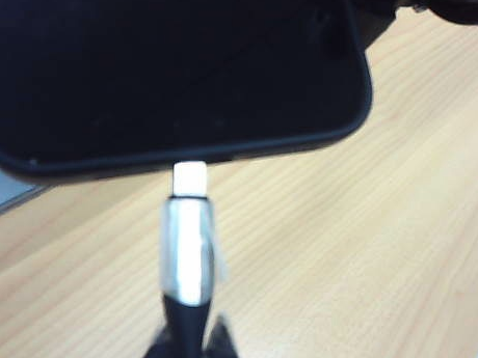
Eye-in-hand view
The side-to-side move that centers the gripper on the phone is 0.7 cm to the left.
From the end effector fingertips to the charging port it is 3.7 cm.
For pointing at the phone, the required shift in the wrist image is up.
